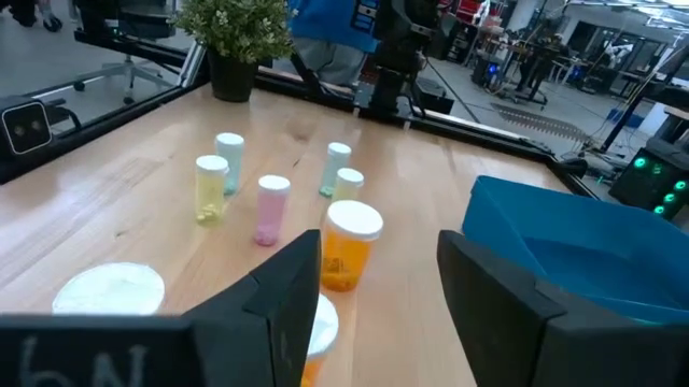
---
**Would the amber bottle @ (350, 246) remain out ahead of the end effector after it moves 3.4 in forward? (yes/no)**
yes

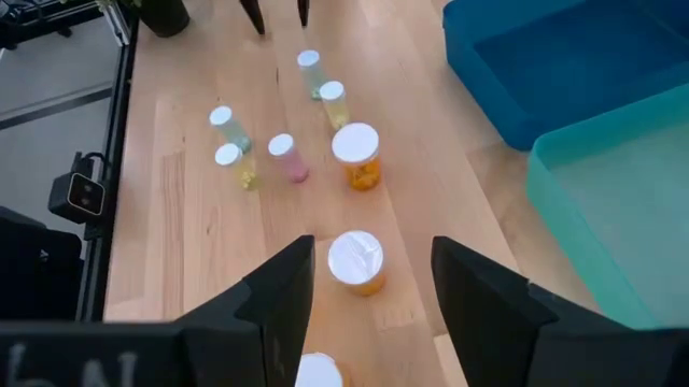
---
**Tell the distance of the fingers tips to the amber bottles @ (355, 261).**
7.0 in.

